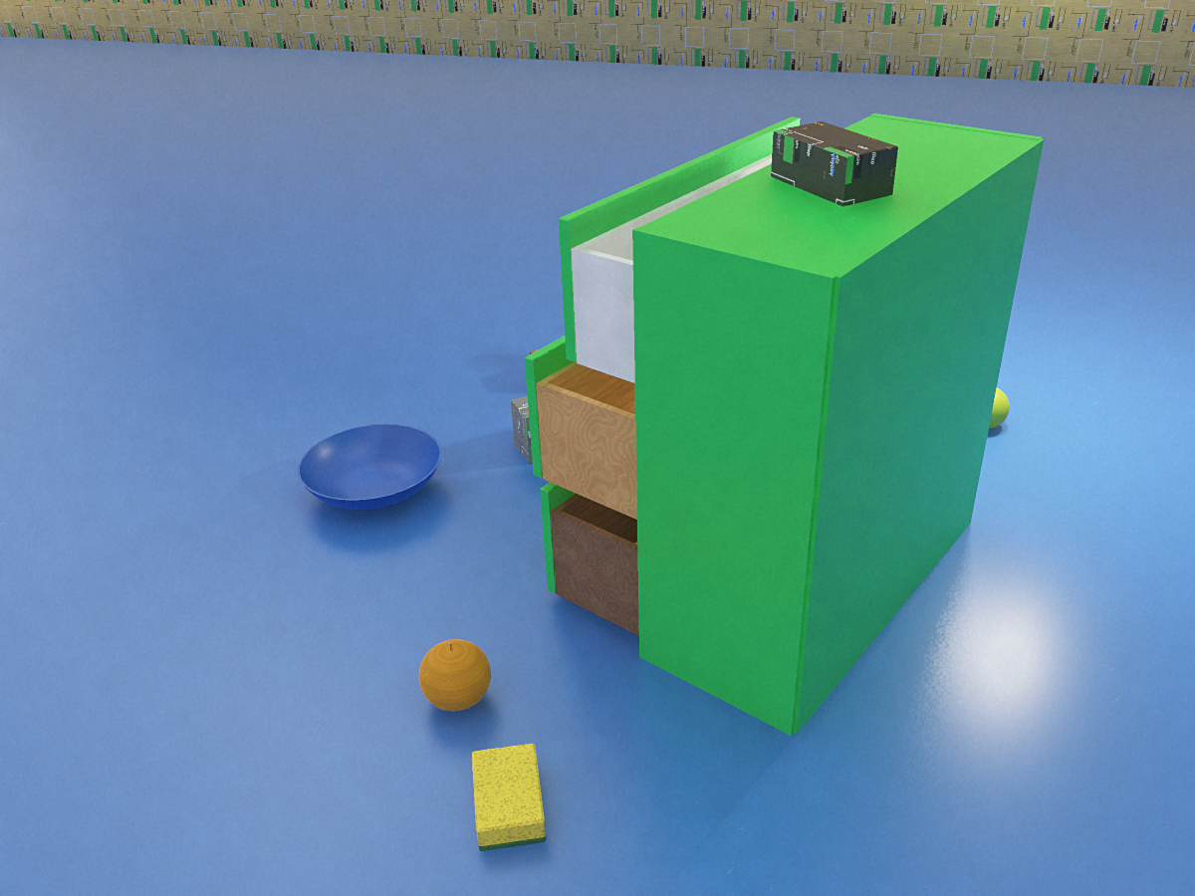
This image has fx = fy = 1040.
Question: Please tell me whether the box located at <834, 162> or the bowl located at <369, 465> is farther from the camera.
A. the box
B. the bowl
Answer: B

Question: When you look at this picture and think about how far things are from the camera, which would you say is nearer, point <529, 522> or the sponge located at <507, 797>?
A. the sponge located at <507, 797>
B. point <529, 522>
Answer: A

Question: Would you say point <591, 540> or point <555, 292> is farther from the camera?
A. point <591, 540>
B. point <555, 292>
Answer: B

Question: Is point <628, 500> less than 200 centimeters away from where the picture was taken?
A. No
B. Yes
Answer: B

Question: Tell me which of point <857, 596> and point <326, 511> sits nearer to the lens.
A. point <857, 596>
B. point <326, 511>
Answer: A

